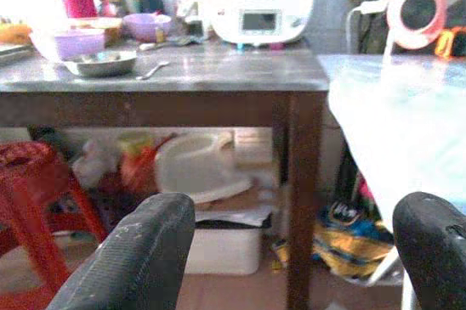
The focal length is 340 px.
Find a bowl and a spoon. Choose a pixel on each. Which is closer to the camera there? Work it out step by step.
Bowl: at (142, 25), depth: about 100.4 cm
Spoon: at (150, 73), depth: about 67.2 cm
Depths: 67.2 < 100.4
Closer: spoon
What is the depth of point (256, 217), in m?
1.051
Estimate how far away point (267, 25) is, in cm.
91.4
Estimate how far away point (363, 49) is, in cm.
110.8
